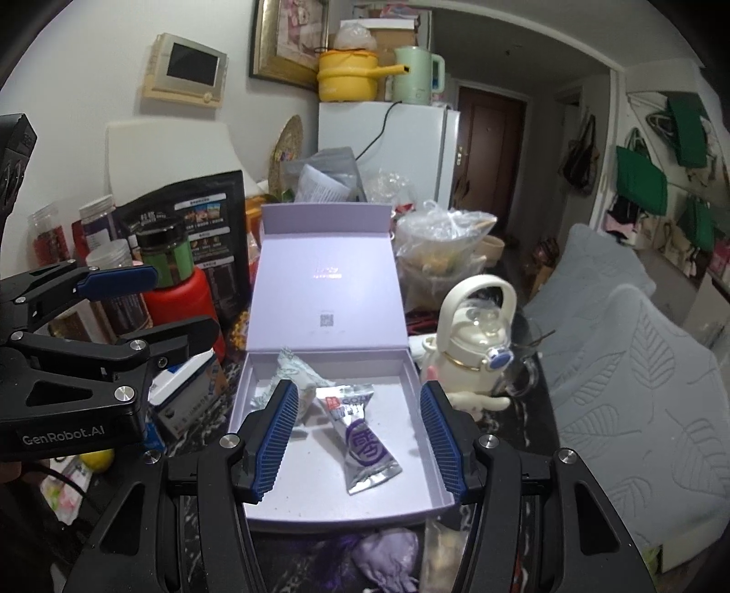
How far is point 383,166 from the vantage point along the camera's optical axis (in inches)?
35.96

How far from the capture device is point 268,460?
0.259 ft

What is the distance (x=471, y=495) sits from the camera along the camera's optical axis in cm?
6.3

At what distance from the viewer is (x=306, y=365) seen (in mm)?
342

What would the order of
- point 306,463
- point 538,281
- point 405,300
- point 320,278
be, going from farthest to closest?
point 538,281 > point 405,300 > point 320,278 > point 306,463

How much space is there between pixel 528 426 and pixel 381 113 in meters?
0.99

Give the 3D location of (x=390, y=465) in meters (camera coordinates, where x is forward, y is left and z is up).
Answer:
(0.284, -0.035, -0.175)

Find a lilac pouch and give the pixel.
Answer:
(388, 553)

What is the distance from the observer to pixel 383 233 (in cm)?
48.6

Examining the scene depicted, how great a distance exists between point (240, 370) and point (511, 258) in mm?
3142

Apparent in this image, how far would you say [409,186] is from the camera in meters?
0.71

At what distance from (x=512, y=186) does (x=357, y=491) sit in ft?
13.08

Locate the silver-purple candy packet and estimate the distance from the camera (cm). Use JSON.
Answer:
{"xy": [362, 435], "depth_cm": 27.3}

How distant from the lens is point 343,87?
0.74 meters

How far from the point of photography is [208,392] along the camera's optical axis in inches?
13.06

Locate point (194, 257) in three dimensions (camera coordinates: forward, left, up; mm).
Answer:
(386, 261, 86)

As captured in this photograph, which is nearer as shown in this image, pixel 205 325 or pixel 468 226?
pixel 205 325

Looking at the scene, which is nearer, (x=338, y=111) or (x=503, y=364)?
(x=503, y=364)

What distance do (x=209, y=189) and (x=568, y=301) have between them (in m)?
0.92
